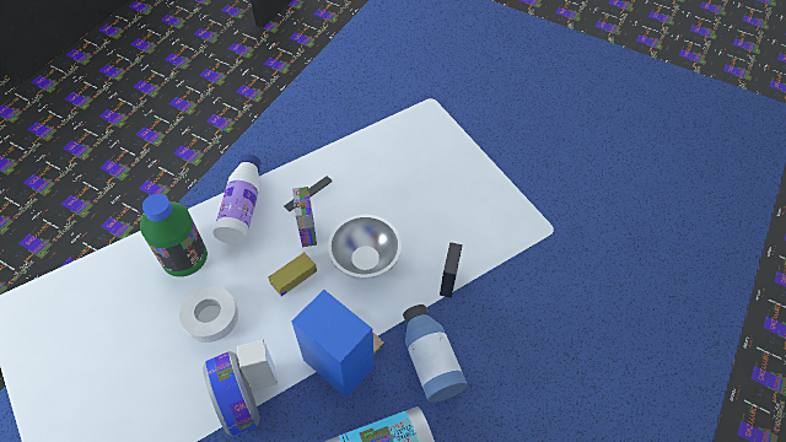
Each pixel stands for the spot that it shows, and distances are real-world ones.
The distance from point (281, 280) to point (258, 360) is 0.141 m.
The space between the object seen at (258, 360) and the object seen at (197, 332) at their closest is 0.056 m.
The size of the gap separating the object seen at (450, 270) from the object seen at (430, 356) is 0.034 m.
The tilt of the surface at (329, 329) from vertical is 90 deg.
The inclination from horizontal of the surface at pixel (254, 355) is 1 deg.
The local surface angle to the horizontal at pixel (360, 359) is 90 deg.
